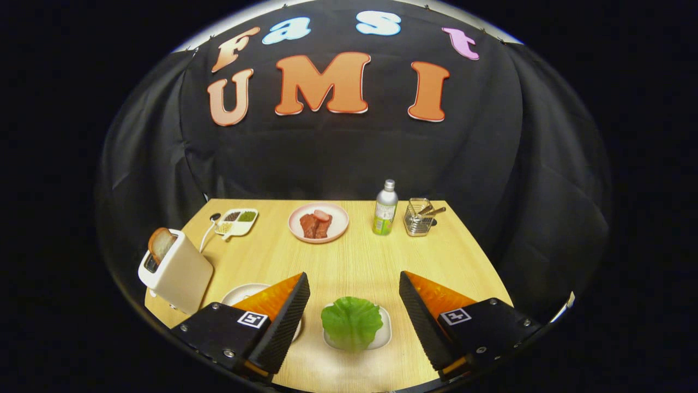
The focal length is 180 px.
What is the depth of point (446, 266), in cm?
45.1
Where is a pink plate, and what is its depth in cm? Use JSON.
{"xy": [340, 221], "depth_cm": 63.7}
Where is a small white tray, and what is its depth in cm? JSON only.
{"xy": [384, 333], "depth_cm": 27.8}
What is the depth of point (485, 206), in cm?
81.7
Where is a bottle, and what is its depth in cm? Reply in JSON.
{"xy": [385, 208], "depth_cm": 51.9}
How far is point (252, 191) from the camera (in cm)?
89.5
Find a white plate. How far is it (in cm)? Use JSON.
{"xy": [242, 293], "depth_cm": 32.0}
